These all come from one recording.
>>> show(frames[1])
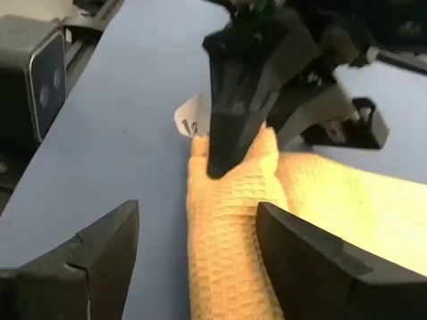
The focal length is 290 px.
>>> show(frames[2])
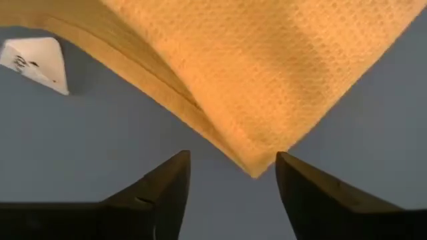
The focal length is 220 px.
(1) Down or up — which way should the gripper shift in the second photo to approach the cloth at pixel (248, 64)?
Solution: Up
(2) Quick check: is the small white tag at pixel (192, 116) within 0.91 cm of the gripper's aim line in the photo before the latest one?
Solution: No
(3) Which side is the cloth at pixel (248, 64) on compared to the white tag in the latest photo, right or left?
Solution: Right
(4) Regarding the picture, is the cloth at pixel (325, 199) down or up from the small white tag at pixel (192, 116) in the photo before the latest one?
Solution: Down
